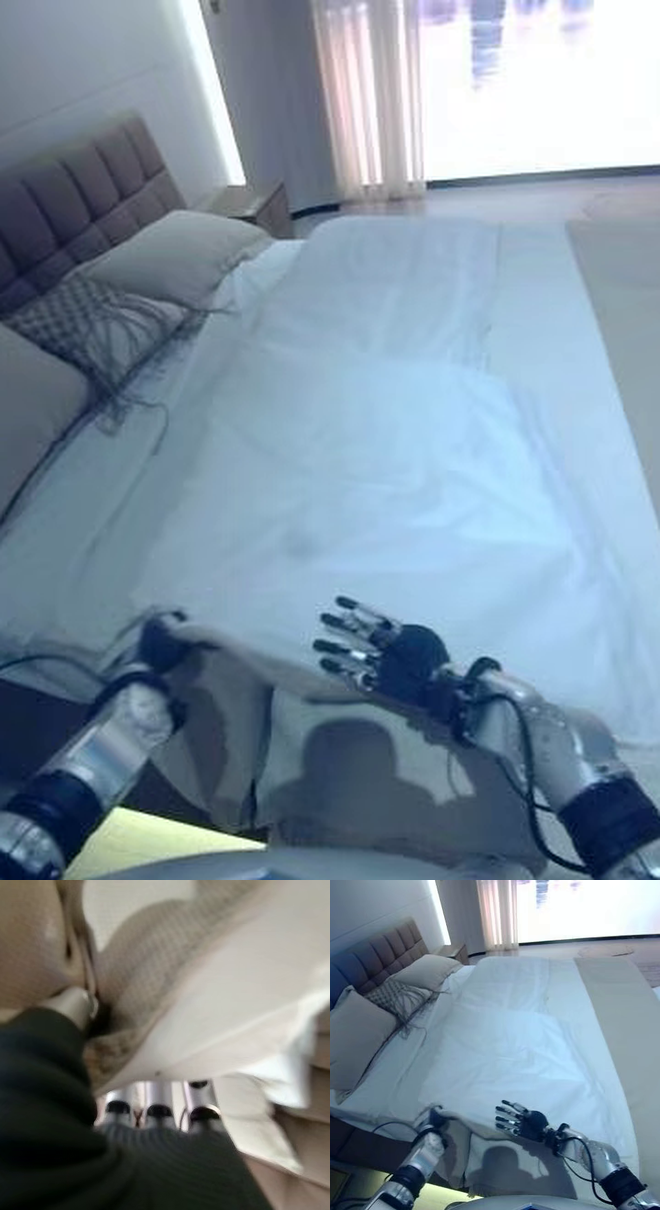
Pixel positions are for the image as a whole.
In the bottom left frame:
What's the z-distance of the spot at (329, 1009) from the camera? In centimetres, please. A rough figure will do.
approximately 60 centimetres
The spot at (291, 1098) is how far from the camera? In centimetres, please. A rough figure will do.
approximately 76 centimetres
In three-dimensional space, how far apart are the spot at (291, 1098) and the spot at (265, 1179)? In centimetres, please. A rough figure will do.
approximately 33 centimetres
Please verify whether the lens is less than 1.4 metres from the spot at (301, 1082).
yep
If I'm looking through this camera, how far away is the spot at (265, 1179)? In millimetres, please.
approximately 822 millimetres
